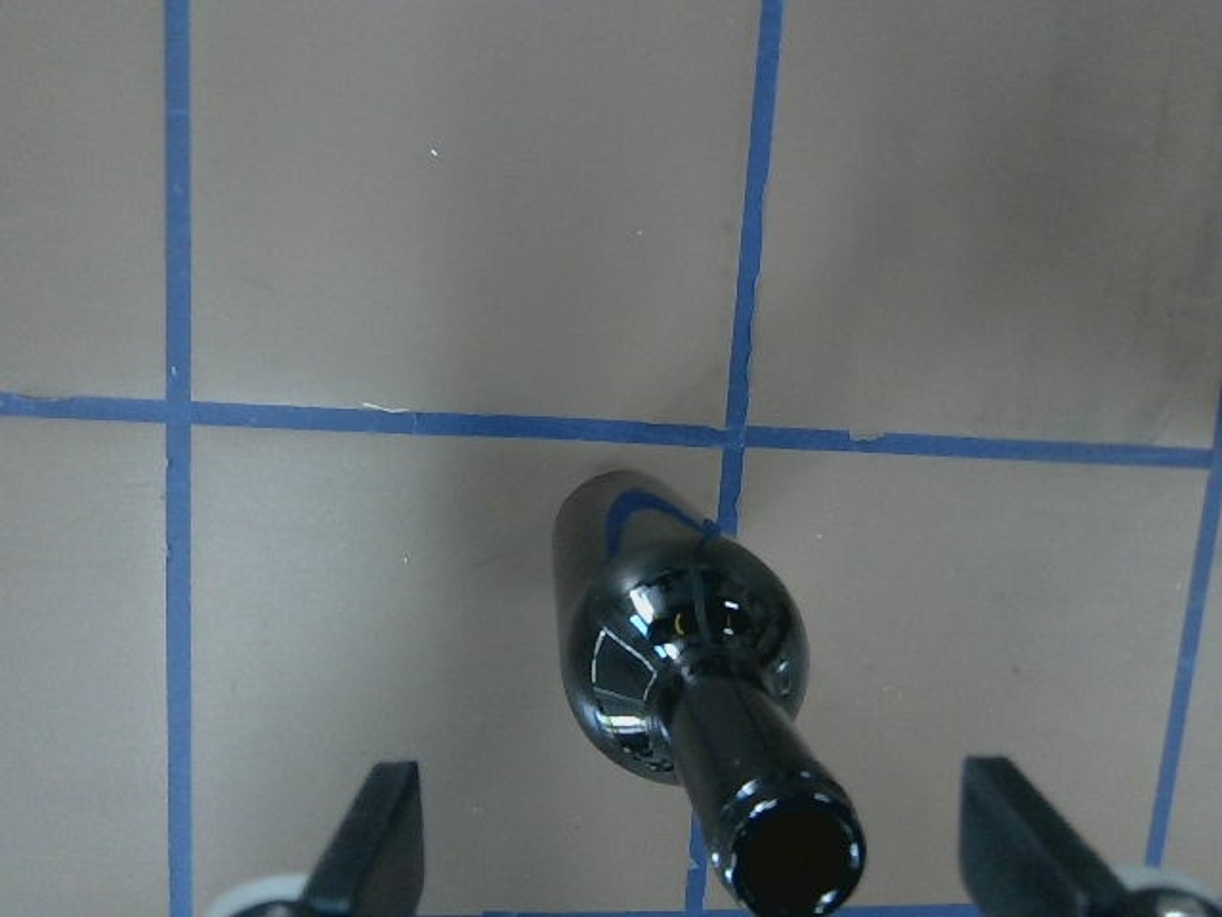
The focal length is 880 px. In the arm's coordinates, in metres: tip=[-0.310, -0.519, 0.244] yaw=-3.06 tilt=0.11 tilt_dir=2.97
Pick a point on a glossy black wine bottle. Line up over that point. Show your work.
Glossy black wine bottle: at (680, 631)
Where the gripper would land: (631, 636)
Error right in the image ~ 0.012 m
Error up in the image ~ 0.002 m
Image right, in the arm's axes = (cos(yaw), sin(yaw)) = (cos(-3.06), sin(-3.06)) = (-0.997, -0.082)
Image up, in the arm's axes = (-sin(yaw), cos(yaw)) = (0.082, -0.997)
Move = error right * image right + error up * image up = 0.012 * (-0.997, -0.082) + 0.002 * (0.082, -0.997) = (-0.012, -0.003) m
Goal = tip + move = (-0.310, -0.519) + (-0.012, -0.003) = (-0.322, -0.522) m
Length of the move = sqrt((-0.012)**2 + (-0.003)**2) = 0.012 m
Lined up already (within 0.02 m)? 0.012 < 0.02, so yes
